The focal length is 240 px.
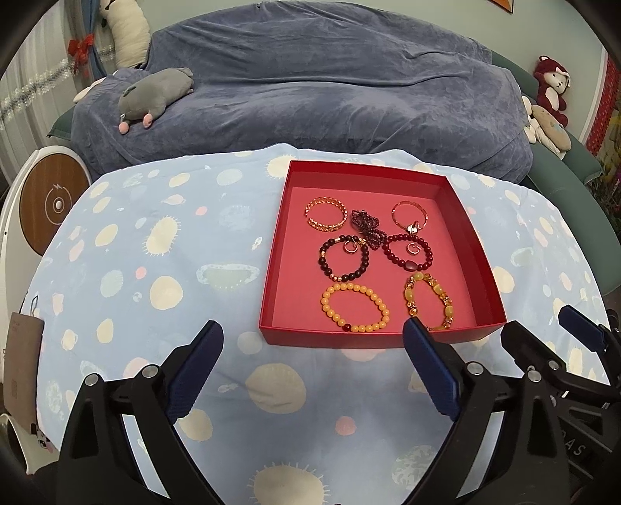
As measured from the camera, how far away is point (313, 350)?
21.2 centimetres

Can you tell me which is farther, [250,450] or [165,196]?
[165,196]

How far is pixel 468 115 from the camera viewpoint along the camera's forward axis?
77.8 cm

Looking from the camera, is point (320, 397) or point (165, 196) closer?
point (320, 397)

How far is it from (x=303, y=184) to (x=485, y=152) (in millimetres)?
927

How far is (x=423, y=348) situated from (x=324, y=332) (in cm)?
9.6

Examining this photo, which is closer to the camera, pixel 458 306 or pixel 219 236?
pixel 458 306

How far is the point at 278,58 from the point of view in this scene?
33.95 inches

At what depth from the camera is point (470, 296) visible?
244 mm

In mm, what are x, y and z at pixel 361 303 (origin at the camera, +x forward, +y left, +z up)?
(242, -53, -53)

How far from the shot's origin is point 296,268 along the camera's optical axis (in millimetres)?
268

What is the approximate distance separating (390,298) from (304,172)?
0.688 ft

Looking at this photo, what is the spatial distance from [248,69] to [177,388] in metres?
1.297

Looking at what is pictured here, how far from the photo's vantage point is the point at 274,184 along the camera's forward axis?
1.185 feet

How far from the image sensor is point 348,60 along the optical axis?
0.864m

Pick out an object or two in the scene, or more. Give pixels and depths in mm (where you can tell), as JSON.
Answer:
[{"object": "red bead bracelet", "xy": [408, 256]}, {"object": "blue-grey cover", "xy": [330, 89], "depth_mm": 814}, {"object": "orange bead bracelet", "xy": [354, 307]}, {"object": "gold cuff", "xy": [326, 213], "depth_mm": 323}, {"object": "yellow stone bracelet", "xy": [429, 302]}, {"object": "red open box", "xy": [382, 337], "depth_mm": 181}]

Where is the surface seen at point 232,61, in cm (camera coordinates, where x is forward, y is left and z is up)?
(87.7, 39.9, 97.1)

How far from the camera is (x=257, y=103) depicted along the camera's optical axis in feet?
2.430
